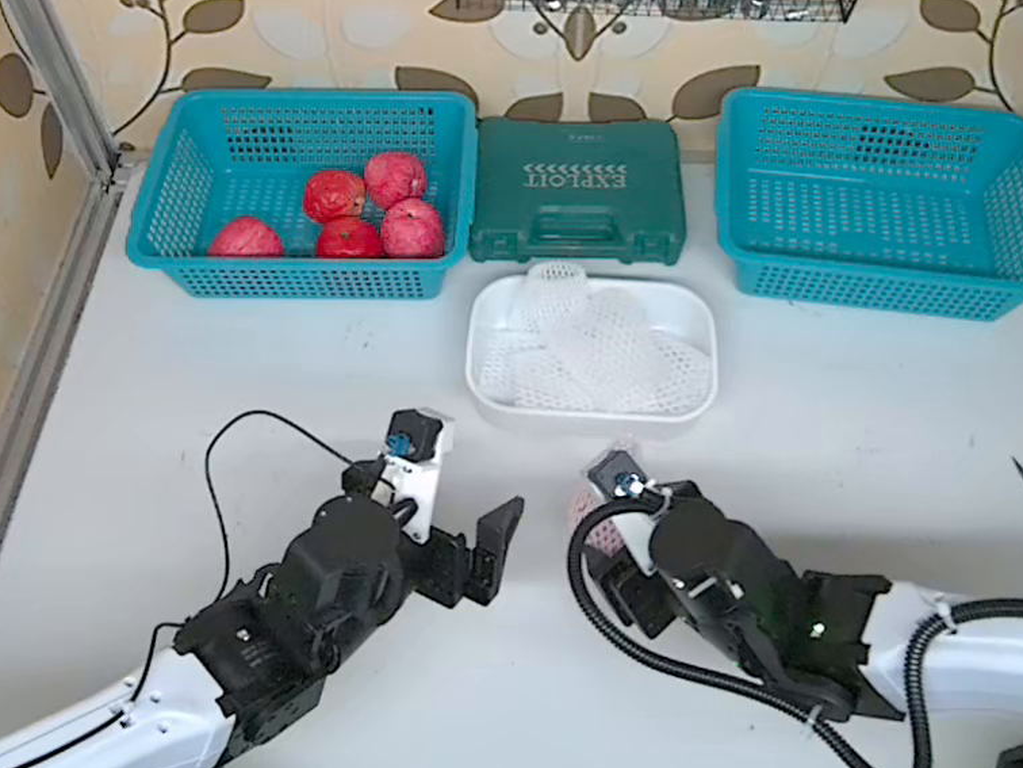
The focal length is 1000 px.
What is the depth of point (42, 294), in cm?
116.5
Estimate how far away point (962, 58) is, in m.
1.148
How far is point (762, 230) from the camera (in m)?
1.164
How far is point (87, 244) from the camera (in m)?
1.218
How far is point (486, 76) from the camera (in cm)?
117.4
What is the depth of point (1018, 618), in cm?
53.8
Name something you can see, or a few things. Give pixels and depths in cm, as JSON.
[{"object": "netted apple", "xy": [332, 195], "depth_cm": 111.7}, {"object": "green plastic tool case", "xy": [544, 190], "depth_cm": 113.4}]
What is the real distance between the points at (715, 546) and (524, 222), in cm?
53.3
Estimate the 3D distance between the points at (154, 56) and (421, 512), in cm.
69.9
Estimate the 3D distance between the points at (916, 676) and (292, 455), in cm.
41.5
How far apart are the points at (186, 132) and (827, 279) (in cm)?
72.8
